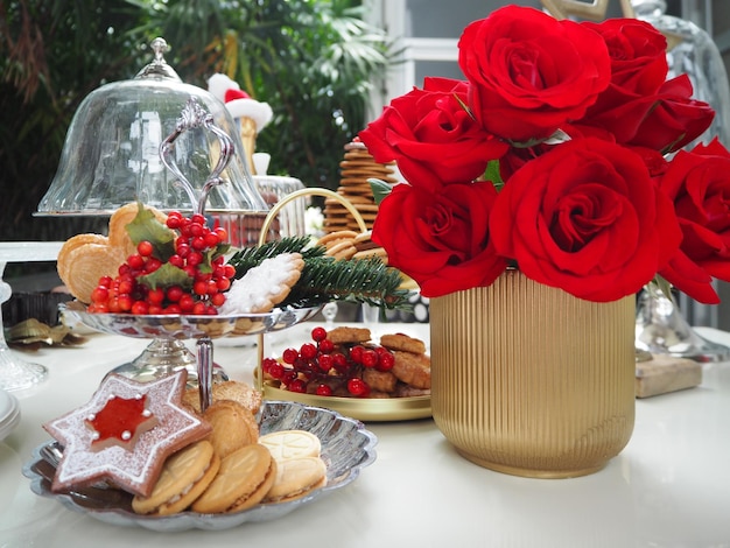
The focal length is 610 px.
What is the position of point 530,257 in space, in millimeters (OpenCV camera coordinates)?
(100, -10, 371)

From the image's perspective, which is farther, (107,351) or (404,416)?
(107,351)

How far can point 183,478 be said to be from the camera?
36 centimetres

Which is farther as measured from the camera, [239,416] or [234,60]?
[234,60]

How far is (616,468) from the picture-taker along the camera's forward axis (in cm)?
49

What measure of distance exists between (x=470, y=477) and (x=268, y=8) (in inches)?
141

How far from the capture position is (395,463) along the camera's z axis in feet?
1.65

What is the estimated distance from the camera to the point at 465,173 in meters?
0.42

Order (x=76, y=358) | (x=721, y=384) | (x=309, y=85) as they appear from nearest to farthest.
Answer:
(x=721, y=384) < (x=76, y=358) < (x=309, y=85)

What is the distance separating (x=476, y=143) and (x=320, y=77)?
3.44 m

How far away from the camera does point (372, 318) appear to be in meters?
1.32

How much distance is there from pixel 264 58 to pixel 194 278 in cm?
334

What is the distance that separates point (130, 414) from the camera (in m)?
0.39

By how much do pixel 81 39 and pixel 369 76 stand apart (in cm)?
150

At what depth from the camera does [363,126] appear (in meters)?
3.72

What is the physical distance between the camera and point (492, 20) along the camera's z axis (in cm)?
40

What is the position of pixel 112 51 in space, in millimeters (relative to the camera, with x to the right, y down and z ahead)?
(-1385, -1219, 3369)

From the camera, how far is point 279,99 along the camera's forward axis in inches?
149

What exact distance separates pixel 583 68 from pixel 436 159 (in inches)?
4.1

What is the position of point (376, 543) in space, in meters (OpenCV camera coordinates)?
(0.01, 0.16, 0.37)

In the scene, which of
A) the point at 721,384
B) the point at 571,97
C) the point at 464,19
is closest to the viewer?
the point at 571,97

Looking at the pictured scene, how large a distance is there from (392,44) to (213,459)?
3.29 meters

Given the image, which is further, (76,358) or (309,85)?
(309,85)
